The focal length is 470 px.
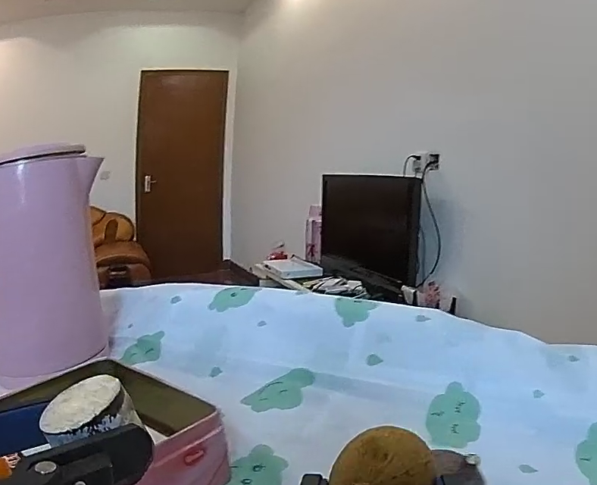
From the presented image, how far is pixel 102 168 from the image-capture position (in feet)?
13.485

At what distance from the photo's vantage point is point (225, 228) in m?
4.633

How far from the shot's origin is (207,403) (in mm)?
267

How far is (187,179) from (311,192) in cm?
194.5

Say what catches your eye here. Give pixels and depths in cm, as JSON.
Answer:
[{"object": "kiwi", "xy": [383, 478], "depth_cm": 9.7}]

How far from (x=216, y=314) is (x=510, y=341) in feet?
0.932

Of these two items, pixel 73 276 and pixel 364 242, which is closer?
pixel 73 276

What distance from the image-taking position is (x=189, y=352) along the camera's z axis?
44.5 centimetres

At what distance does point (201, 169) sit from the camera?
4.477 metres

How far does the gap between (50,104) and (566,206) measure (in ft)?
13.927

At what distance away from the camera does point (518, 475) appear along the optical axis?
25.0cm

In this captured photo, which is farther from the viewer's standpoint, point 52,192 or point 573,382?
point 52,192

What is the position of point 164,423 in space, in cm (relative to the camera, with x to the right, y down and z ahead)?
(-10.2, 12.4, 31.1)

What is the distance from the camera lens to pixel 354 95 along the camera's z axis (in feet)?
8.001

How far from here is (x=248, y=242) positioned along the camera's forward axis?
401.6 cm

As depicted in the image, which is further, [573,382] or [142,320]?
[142,320]

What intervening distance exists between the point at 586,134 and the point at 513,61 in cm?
42.1

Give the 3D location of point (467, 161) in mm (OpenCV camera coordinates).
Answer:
(617, -329, 1677)
